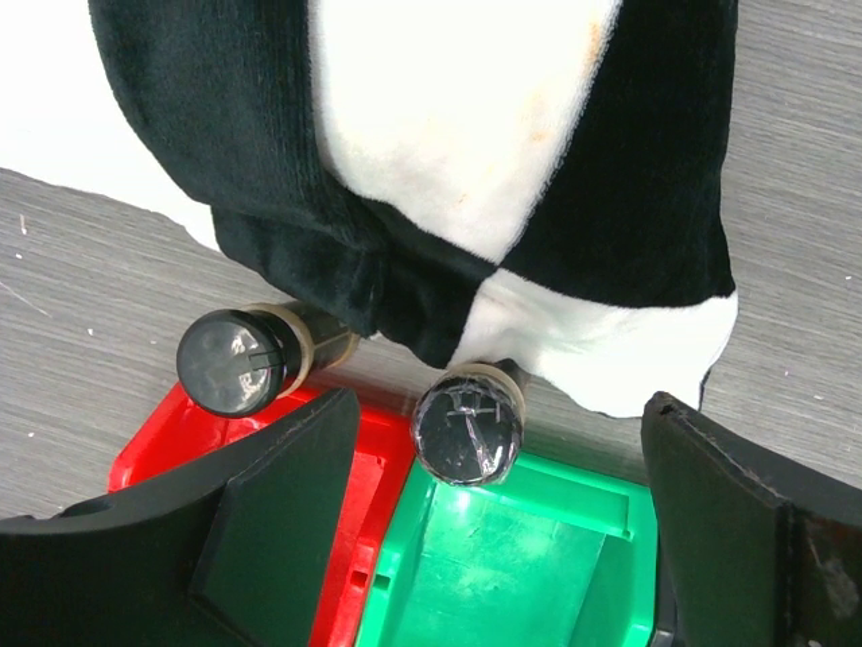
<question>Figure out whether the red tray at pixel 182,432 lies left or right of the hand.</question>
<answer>left</answer>
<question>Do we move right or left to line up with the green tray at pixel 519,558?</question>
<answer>right</answer>
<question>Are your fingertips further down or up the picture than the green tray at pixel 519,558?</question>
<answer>up</answer>
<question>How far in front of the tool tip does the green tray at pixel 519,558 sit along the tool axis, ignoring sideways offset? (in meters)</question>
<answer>roughly 0.029 m</answer>
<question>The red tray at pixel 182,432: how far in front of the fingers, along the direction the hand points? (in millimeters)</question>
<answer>roughly 60 mm</answer>
